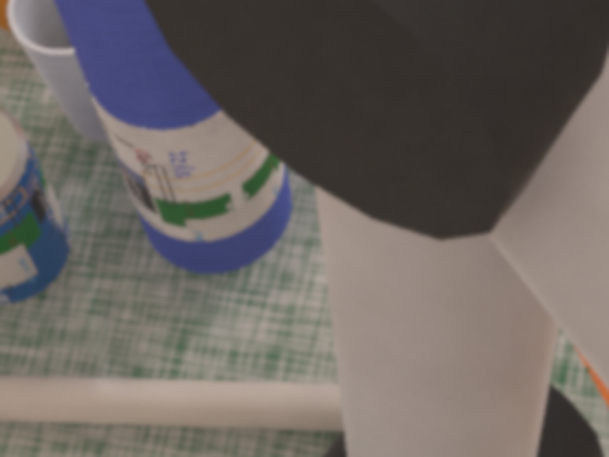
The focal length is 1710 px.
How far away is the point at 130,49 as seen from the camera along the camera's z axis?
2.535 ft

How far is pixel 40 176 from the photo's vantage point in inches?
36.21

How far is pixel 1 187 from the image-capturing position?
0.881 meters

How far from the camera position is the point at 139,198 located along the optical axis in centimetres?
91.8

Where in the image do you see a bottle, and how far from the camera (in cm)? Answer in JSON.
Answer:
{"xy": [141, 88], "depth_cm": 80.1}

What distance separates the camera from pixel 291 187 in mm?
990

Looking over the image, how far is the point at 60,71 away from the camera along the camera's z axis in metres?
0.939

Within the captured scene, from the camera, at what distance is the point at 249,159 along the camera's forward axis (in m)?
0.886

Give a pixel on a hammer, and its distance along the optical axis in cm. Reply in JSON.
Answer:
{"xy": [40, 400], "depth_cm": 91.5}
